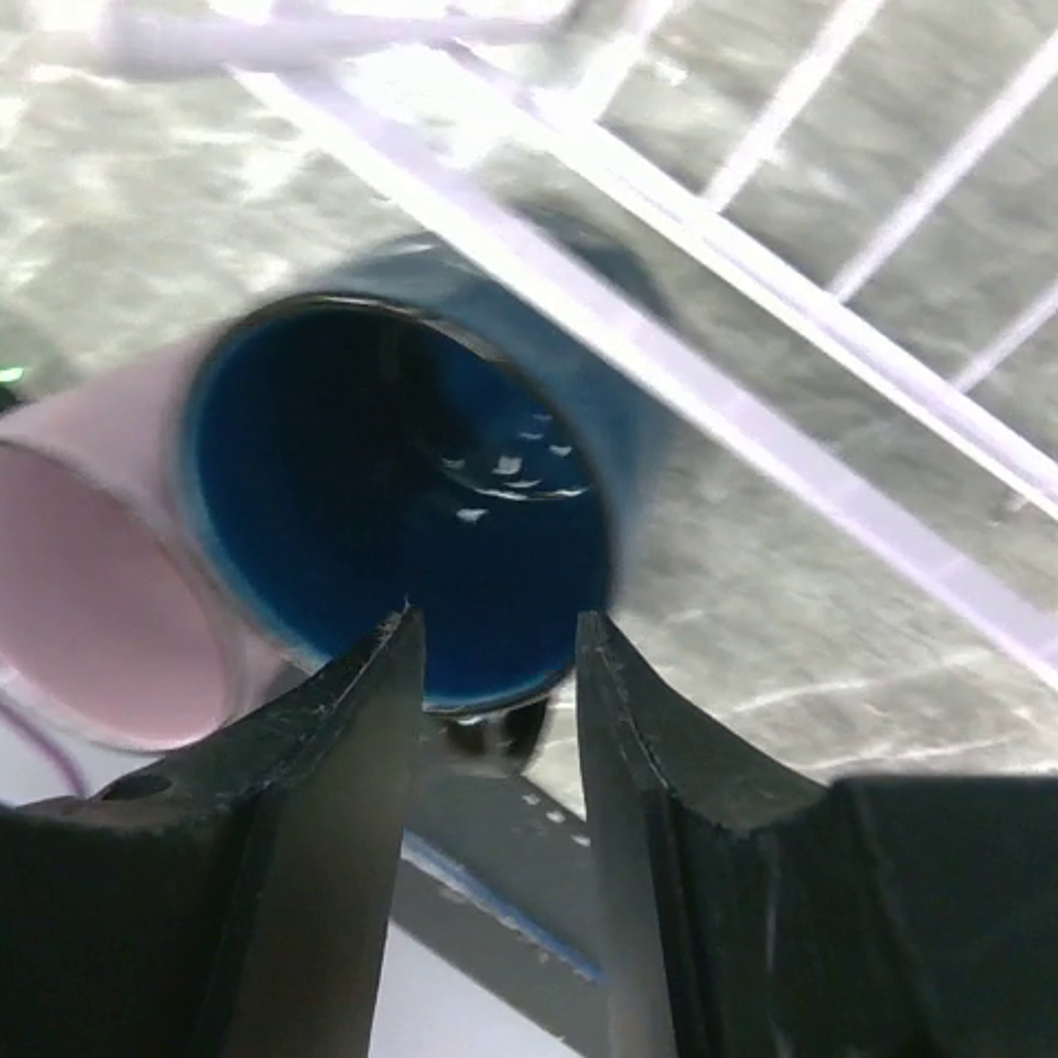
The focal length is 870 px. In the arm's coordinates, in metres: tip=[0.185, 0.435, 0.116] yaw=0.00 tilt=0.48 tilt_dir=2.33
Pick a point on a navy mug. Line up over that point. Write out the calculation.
Navy mug: pixel (400, 439)
Going straight down, the gripper lands at: (634, 421)
Error right in the image ≈ -0.058 m
Error up in the image ≈ -0.006 m
Image right, in the arm's axes = (cos(yaw), sin(yaw)) = (cos(0.00), sin(0.00)) = (1.000, 0.000)
Image up, in the arm's axes = (-sin(yaw), cos(yaw)) = (0.000, 1.000)
Move = error right * image right + error up * image up = -0.058 * (1.000, 0.000) + (-0.006) * (0.000, 1.000) = (-0.058, -0.006) m
Goal = tip + move = (0.185, 0.435) + (-0.058, -0.006) = (0.127, 0.429) m
Length of the move = sqrt((-0.058)^2 + (-0.006)^2) = 0.058 m
Lined up before the move (within 0.02 m)? 0.058 >= 0.02, so no
